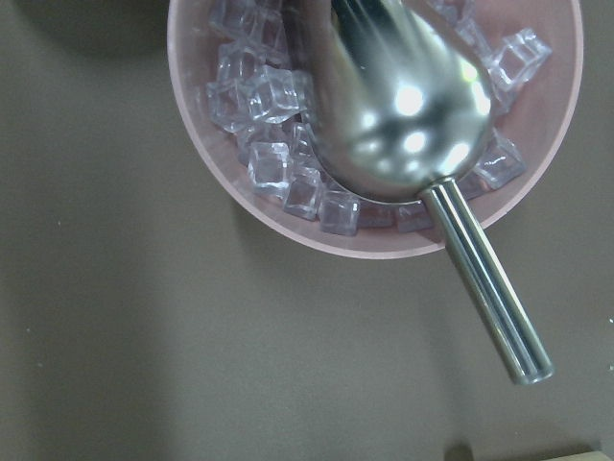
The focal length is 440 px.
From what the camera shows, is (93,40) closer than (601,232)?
Yes

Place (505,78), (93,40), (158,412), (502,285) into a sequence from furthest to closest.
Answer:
(158,412)
(93,40)
(505,78)
(502,285)

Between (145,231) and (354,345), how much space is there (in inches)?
6.55

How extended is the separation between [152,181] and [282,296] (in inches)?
4.68

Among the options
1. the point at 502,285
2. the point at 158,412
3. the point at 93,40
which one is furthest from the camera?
the point at 158,412

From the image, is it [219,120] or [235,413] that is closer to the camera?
[219,120]

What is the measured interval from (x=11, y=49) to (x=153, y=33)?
92mm

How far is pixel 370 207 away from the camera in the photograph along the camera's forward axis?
0.25 meters

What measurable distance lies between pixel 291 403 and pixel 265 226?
5.08 inches

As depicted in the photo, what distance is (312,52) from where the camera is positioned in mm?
228

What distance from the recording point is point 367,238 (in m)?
0.24

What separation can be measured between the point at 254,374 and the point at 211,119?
0.591 feet

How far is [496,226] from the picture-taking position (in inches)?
12.67

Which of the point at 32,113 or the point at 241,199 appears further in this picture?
the point at 32,113

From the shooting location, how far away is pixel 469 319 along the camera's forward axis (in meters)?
0.33

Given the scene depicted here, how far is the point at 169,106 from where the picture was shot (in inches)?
11.68

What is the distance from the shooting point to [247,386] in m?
0.32

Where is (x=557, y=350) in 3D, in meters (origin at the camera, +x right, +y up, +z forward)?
(0.187, -0.091, 0.332)

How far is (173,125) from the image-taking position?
29.8cm

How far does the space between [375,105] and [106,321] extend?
22.9 cm

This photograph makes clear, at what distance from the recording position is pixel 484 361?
329 mm

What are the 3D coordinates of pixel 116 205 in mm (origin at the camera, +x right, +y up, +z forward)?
(-129, 16, 299)

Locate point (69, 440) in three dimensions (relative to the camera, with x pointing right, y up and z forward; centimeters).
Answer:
(-16.6, -14.7, 30.8)
